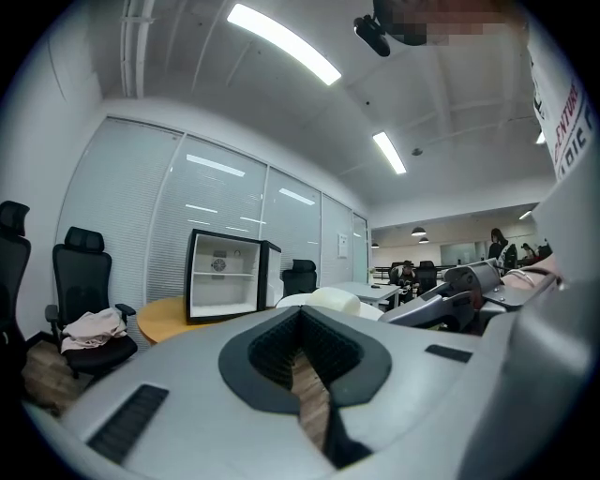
- Find out if the point at x=181, y=222 is farther than 2 ft from the camera
= Yep
- Estimate the camera's range to the point at x=225, y=206. I need it in feet. Number only.
= 4.2
- I want to know how far the point at x=339, y=363 is from the point at x=181, y=222. I need it in feet. Number only.
= 4.6
- Give the 3D distance separating the point at x=248, y=321 and the point at x=225, y=206. I need it in feet. Number only.
= 4.7
- distance camera the point at x=339, y=363
I need it in feet. Number only.
= 0.2
- Not the pixel distance, the real one: how far is the point at x=226, y=197 from the point at x=426, y=265? I need it in feet. Number only.
= 11.2
- distance camera the point at x=426, y=265
I need it in feet. Number only.
= 7.1
